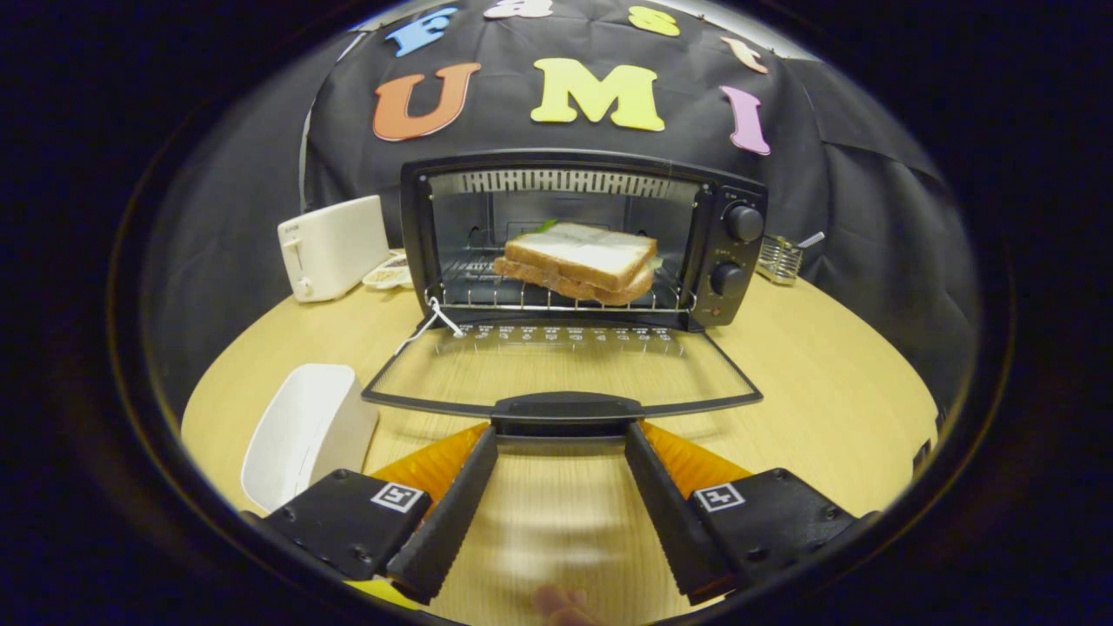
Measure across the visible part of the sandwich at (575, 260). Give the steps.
Actual size ~ 12.2 cm
Edges: (506, 248), (652, 275)
Size in the image = sqrt((652 - 506)**2 + (275 - 248)**2) = 148 px
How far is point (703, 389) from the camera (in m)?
0.219
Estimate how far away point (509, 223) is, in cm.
42.5
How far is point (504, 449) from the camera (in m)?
0.156
